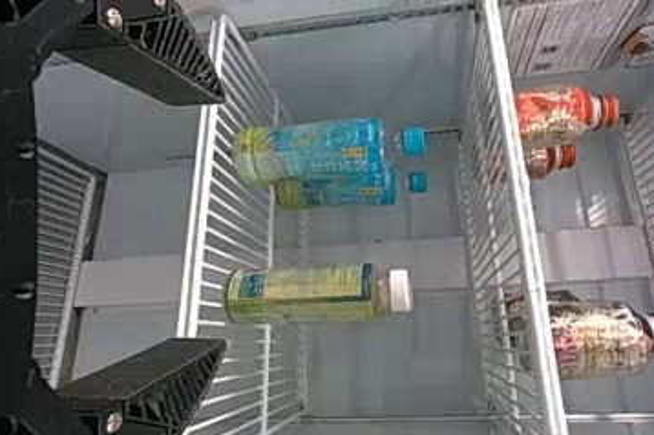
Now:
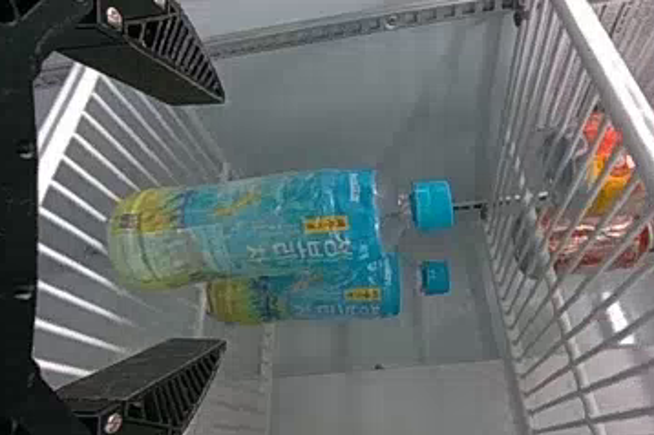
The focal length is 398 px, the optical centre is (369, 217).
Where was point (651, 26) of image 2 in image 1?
[569, 18]
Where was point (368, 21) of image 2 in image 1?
[377, 15]
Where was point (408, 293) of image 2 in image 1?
[401, 190]
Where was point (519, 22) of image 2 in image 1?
[477, 21]
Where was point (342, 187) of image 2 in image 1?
[364, 131]
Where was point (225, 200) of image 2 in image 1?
[298, 137]
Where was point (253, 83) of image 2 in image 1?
[300, 49]
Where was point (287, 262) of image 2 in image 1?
[332, 172]
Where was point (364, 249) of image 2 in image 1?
[374, 165]
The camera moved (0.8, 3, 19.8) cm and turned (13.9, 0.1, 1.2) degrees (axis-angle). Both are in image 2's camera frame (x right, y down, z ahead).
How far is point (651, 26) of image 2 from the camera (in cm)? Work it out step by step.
In image 1: (569, 18)
Lens distortion: small
Without the rotation = (569, 18) rotated by (-13.9, -0.1, -1.2) degrees = (548, 124)
Shift in x = 548 - 651 = -103 px
Pixels from centre = 548 - 369 = 179 px
Depth = (focal length * move right - pixels from centre * move ahead) / shift = (398 * 0.8 - 179 * 19.8) / (-103) = (318.4 - 3544.2) / (-103) = -3225.8 / (-103) = 31.3 cm
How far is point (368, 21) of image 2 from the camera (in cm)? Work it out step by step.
In image 1: (377, 15)
Lens distortion: small
Without the rotation = (377, 15) rotated by (-13.9, -0.1, -1.2) degrees = (373, 125)
Shift in y = 125 - 21 = 104 px
Pixels from centre = 125 - 217 = -92 px
Depth = (focal length * move down - pixels from centre * move ahead) / shift = (398 * 3 - (-92) * 19.8) / 104 = (1194 - (-1821.6)) / 104 = 3015.6 / 104 = 29.0 cm
